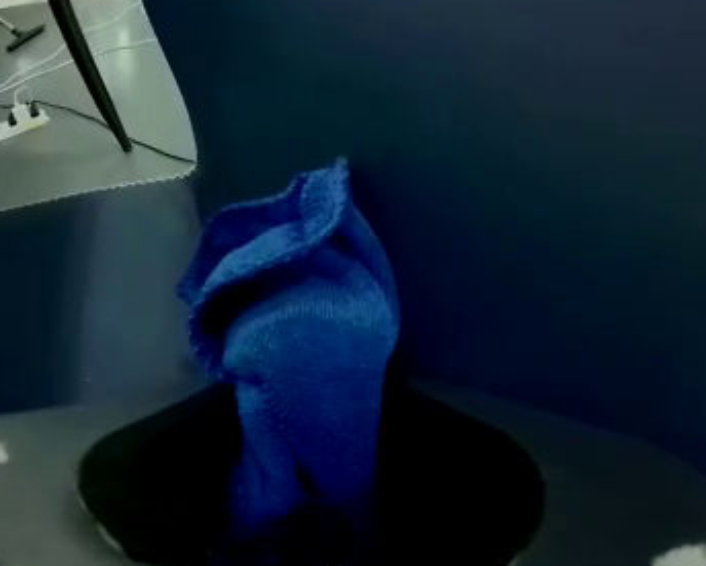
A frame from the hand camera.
In three-dimensional space, how far apart are the spot at x=115, y=302 and the spot at x=171, y=240?
[a] 7.8cm [b] 5.2cm
[a]
How much farther away does the spot at x=79, y=58 sit than the spot at x=115, y=302?
[a] 9.4cm [b] 34.3cm [c] 17.9cm [d] 4.9cm
[c]
How distant is the spot at x=161, y=33 from the spot at x=138, y=68?
[a] 125.2cm [b] 211.4cm [c] 357.0cm
[a]
What's the z-distance of the spot at x=163, y=111 from the camera?
[a] 171.4cm [b] 86.7cm
[b]
